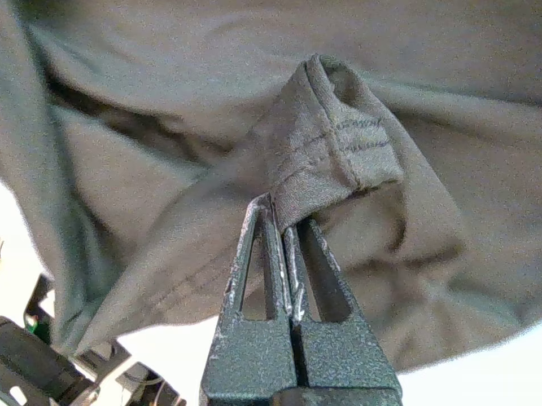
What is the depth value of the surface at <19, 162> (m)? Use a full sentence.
The z-distance from the camera to the surface at <19, 162> is 0.161 m.
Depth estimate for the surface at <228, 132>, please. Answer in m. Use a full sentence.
The surface at <228, 132> sits 0.167 m from the camera.
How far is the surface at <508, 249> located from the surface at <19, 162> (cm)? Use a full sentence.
Measured in 3D, the distance from the surface at <508, 249> to the surface at <19, 162> is 22.7 cm.
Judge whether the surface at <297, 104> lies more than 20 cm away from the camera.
no
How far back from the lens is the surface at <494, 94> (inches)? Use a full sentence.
Looking through the camera, the surface at <494, 94> is about 6.6 in away.
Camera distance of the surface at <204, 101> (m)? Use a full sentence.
From the viewpoint of this photo, the surface at <204, 101> is 0.162 m away.
